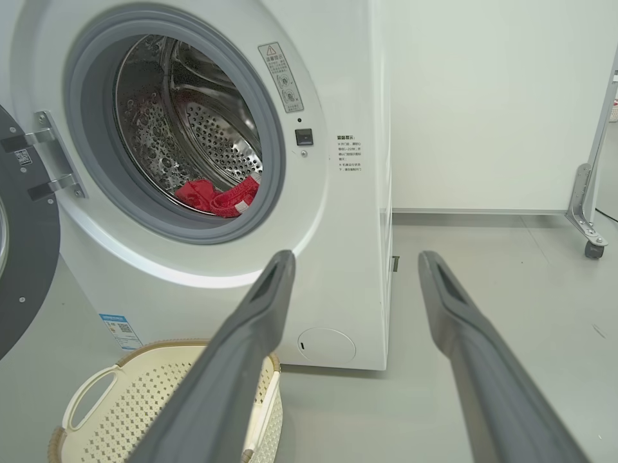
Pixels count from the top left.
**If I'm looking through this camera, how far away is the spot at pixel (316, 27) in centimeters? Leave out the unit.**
33.3

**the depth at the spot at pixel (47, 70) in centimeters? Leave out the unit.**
44.5

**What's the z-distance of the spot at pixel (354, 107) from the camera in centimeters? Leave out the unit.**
35.4

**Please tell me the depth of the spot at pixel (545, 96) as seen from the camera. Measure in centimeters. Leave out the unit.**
76.1

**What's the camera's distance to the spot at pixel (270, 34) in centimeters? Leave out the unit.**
35.6

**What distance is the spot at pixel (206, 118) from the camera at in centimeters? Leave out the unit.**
78.7

